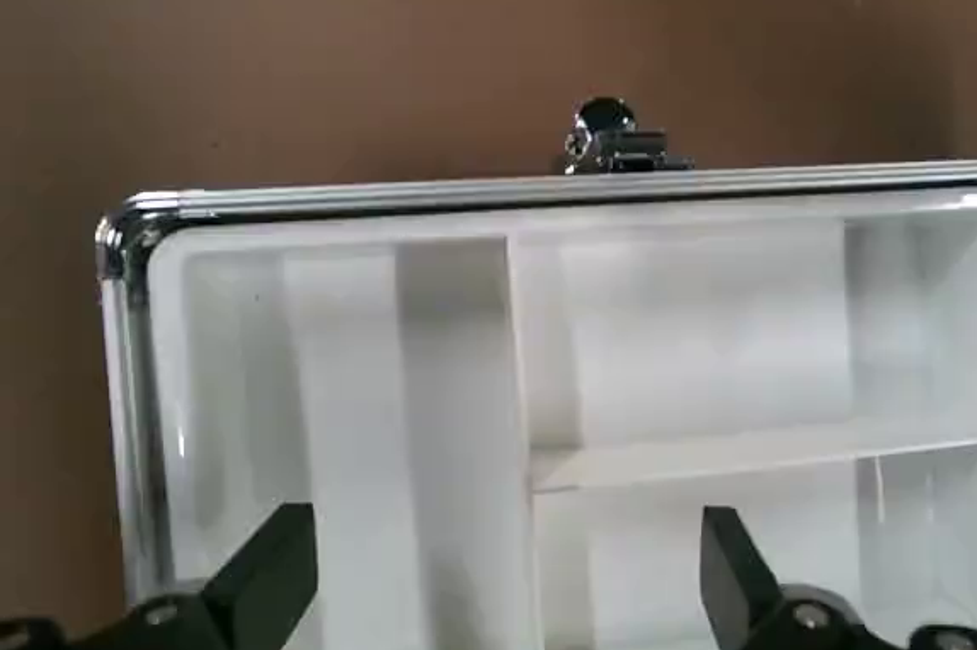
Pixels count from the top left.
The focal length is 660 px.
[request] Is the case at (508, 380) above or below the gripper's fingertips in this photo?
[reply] Above
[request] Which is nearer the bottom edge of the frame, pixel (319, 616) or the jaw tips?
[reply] Pixel (319, 616)
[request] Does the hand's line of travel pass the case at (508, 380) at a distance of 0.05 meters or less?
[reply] Yes
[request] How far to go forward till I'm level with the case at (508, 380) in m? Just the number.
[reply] 0.047
